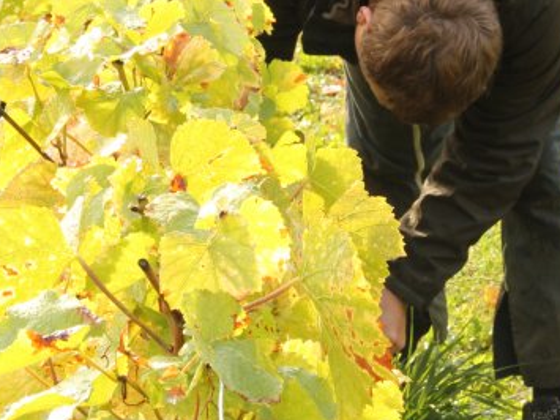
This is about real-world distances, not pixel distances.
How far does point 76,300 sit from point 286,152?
2.07 ft

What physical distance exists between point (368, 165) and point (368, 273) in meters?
3.58

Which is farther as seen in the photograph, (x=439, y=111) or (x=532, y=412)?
(x=532, y=412)

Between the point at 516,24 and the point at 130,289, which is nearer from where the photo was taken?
the point at 130,289

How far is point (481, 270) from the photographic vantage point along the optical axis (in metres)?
10.3

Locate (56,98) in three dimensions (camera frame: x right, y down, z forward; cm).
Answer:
(-31, -15, 460)

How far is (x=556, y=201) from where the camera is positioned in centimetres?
723

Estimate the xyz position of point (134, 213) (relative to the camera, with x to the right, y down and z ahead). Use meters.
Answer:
(-0.16, 0.00, 3.56)

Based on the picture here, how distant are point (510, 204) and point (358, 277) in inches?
99.3

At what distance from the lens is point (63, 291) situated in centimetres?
379

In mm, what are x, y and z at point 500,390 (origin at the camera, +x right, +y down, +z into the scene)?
(532, 435, 8041)

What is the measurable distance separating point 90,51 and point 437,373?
3.74 meters

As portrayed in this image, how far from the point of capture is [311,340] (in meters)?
3.65

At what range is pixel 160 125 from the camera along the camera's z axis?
424 centimetres

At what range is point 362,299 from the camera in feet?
12.8

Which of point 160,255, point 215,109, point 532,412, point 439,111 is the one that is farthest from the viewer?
point 532,412

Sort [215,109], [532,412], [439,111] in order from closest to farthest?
1. [215,109]
2. [439,111]
3. [532,412]

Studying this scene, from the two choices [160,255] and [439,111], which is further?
[439,111]

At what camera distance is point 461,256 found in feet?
20.9

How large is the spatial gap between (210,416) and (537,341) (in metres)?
3.99

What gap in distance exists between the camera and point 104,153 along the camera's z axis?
3850 mm

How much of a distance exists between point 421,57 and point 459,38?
8 cm

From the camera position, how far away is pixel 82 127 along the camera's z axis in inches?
175
